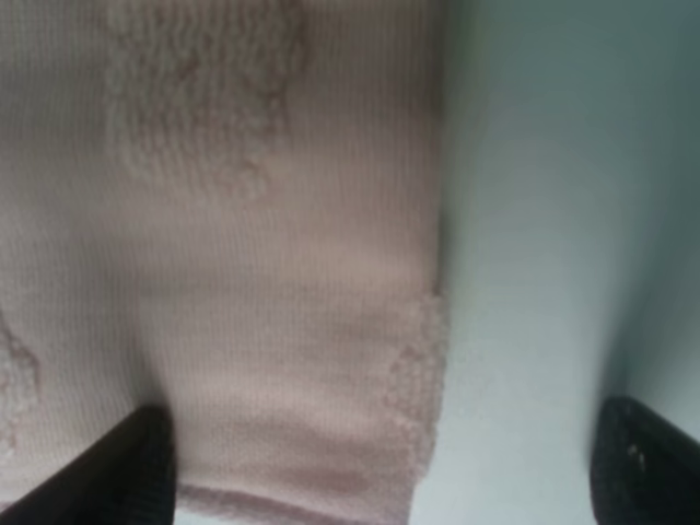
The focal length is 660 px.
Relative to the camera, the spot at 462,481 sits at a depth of 12.4 centimetres.
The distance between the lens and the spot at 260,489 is 12.4 centimetres.
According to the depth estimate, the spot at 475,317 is 11.1 centimetres from the camera.
